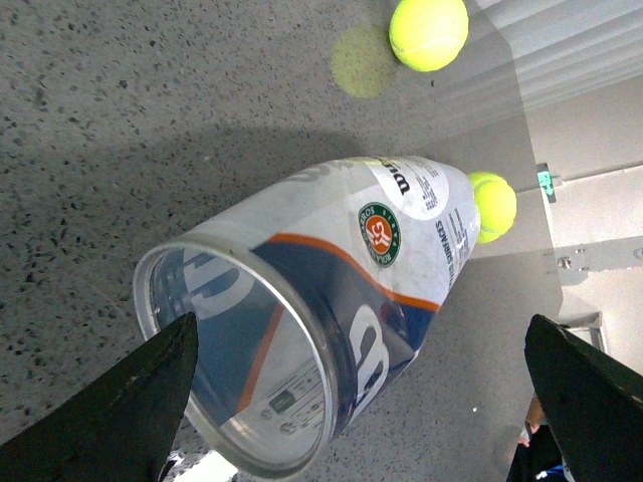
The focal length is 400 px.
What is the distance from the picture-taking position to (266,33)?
22.6cm

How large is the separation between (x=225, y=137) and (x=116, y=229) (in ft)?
0.234

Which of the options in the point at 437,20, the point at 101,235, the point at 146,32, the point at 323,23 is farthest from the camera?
the point at 437,20

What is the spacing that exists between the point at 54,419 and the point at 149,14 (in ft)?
0.530

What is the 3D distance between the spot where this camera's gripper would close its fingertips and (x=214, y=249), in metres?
0.042

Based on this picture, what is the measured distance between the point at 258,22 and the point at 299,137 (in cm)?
6.6

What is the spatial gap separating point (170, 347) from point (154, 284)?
0.053m

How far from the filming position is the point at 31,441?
0.198 feet

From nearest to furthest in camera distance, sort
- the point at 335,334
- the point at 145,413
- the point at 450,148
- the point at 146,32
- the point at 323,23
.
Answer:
the point at 145,413
the point at 335,334
the point at 146,32
the point at 323,23
the point at 450,148

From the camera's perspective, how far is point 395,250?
15.9cm

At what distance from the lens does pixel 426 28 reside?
1.070ft

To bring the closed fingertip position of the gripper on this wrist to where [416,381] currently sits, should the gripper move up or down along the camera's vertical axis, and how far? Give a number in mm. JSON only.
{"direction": "down", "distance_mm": 81}

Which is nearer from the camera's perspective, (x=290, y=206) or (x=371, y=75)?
(x=290, y=206)

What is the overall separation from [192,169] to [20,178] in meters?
0.063

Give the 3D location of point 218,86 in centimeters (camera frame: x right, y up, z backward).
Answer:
(-4.9, 7.6, -18.9)

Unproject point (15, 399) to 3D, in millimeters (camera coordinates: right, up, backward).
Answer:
(-84, -42, -109)

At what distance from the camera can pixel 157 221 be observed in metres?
0.152

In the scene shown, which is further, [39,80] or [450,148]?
[450,148]

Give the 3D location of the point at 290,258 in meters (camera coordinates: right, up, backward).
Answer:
(-0.008, -0.003, -0.112)

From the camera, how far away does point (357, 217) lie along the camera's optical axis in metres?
0.146

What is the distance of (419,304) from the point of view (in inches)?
6.55

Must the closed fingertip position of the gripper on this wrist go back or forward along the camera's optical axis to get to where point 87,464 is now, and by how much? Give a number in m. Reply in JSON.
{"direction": "back", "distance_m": 0.041}

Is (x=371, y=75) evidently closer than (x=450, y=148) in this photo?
Yes

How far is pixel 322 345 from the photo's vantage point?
0.344 ft

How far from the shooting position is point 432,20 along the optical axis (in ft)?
1.060

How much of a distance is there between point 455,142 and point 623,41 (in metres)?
0.986

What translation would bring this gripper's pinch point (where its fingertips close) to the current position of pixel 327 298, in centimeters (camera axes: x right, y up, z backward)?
(-0.7, 0.7, -1.3)
